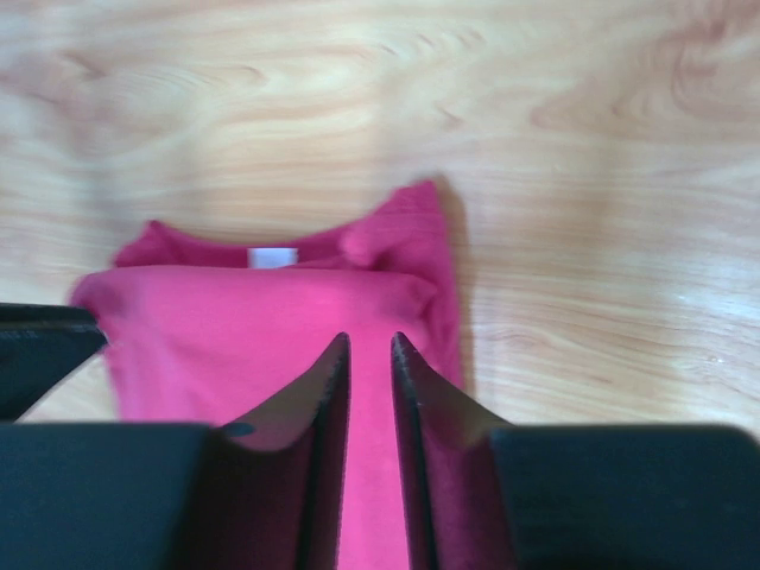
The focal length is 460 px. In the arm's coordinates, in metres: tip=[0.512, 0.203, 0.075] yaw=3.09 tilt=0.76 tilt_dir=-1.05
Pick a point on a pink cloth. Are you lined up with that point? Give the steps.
Pink cloth: at (209, 333)
Spot straight below the gripper: (410, 318)
Gap right in the picture ≈ -0.098 m
Gap up in the picture ≈ -0.018 m
Picture right, in the arm's axes = (cos(yaw), sin(yaw)) = (cos(3.09), sin(3.09)) = (-0.999, 0.052)
Picture up, in the arm's axes = (-sin(yaw), cos(yaw)) = (-0.052, -0.999)
Move = gap right × picture right + gap up × picture up = -0.098 × (-0.999, 0.052) + (-0.018) × (-0.052, -0.999) = (0.099, 0.013) m
New position = tip + move = (0.512, 0.203) + (0.099, 0.013) = (0.611, 0.216) m
Length of the move = √(0.099² + 0.013²) = 0.100 m
Lined up (within 0.02 m)? 0.100 ≥ 0.02, so no
